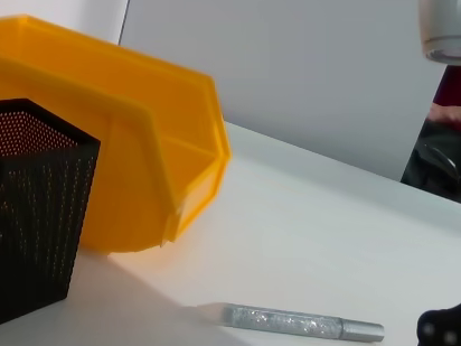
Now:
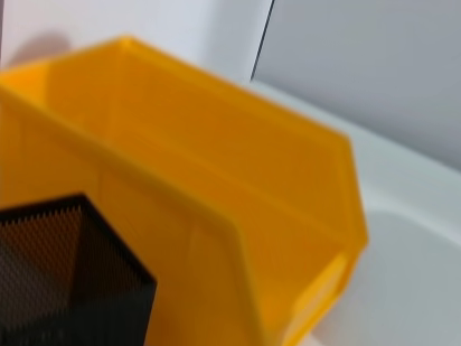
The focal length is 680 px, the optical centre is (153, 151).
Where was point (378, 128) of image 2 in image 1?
hidden
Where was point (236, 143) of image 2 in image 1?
[123, 91]
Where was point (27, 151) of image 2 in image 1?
out of view
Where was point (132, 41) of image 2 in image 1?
[28, 19]
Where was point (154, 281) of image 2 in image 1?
[98, 141]
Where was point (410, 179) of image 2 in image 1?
[248, 145]
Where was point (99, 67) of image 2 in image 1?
[4, 34]
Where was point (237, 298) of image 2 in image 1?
[150, 173]
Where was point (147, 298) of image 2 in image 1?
[92, 155]
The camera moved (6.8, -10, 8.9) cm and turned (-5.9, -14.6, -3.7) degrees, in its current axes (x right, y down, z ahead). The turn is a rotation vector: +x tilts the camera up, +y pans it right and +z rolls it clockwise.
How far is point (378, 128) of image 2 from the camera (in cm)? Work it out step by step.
Match in image 1: hidden, so can't triangulate
Depth ≈ 74.4 cm
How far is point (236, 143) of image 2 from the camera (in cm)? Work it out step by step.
Match in image 1: (123, 91)
Lens distortion: small
With the camera's turn undone = (123, 91) rotated by (5.9, 14.6, 3.7) degrees = (306, 21)
Parallax in y = 21 - 143 = -122 px
Pixels from centre = 21 - 151 = -130 px
Depth = (focal length · move down - pixels from centre · move ahead) / parallax = (680 · (-10) - (-130) · 8.9) / (-122) = (-6800 - (-1157)) / (-122) = -5643 / (-122) = 46.3 cm
